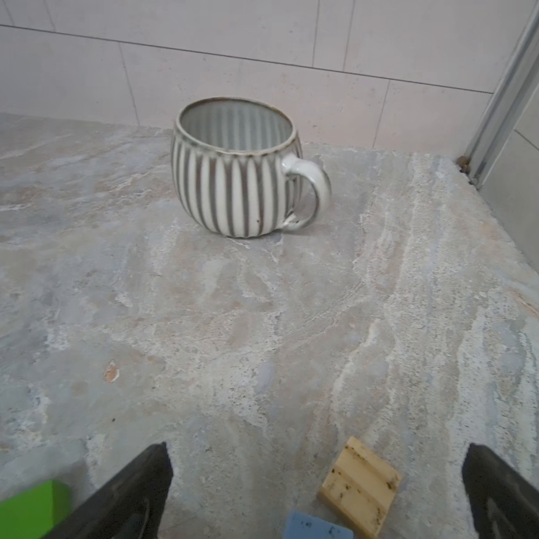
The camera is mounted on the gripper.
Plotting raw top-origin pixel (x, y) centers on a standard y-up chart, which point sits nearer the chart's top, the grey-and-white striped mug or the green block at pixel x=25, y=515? the green block
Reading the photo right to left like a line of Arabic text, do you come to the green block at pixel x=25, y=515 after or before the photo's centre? after
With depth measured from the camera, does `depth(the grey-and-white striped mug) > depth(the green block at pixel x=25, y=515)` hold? yes
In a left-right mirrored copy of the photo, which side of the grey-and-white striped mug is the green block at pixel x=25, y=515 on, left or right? right
